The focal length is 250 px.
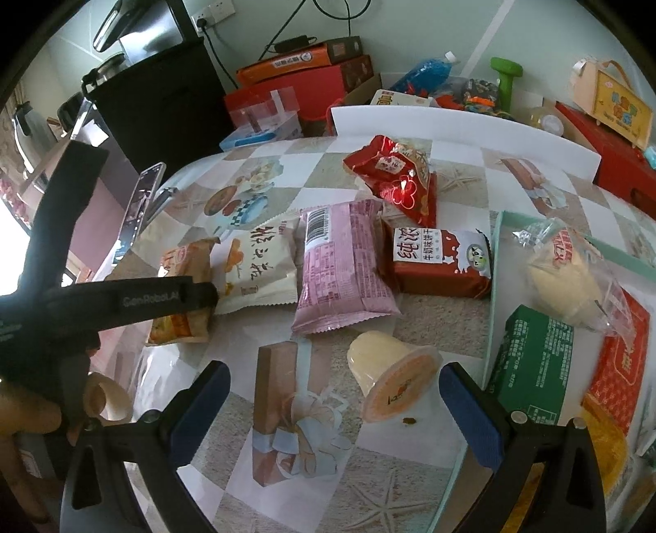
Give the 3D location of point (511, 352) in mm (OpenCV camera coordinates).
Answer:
(89, 31, 99)

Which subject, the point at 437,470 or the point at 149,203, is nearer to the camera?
the point at 437,470

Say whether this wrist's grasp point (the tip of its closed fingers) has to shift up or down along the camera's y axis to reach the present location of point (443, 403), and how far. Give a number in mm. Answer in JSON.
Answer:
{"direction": "down", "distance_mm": 27}

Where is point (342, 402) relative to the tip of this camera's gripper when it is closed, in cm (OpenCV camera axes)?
(0.5, 2.8, 0.3)

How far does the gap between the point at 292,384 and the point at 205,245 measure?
131 millimetres

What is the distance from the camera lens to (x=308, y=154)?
28.0 centimetres

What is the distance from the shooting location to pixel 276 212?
0.767 feet

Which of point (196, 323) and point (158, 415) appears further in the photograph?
point (196, 323)

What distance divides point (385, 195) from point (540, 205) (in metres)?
0.157

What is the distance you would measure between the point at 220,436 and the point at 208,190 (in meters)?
0.297

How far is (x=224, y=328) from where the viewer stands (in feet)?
0.576

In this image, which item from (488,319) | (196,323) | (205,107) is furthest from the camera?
(205,107)

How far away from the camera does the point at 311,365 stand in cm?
14.9

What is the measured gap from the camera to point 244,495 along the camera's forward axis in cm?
10.9

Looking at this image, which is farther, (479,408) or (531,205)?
(531,205)

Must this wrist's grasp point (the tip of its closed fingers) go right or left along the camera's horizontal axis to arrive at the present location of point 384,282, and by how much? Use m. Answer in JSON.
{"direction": "right", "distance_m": 0.028}

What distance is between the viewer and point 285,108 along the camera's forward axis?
414 mm

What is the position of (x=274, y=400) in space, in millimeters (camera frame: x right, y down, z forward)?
(-36, 68, 140)

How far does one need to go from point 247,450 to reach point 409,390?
103mm

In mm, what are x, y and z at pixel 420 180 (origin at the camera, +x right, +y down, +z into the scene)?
(65, -80, 166)

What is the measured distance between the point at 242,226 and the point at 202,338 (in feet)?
0.402

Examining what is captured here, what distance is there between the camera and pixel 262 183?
0.270 m

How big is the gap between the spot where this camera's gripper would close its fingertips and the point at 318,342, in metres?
0.028

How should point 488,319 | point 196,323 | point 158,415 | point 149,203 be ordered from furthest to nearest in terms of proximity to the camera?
1. point 149,203
2. point 196,323
3. point 488,319
4. point 158,415

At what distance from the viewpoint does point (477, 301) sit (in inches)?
5.75

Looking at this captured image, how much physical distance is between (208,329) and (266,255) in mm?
74

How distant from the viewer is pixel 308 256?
0.512ft
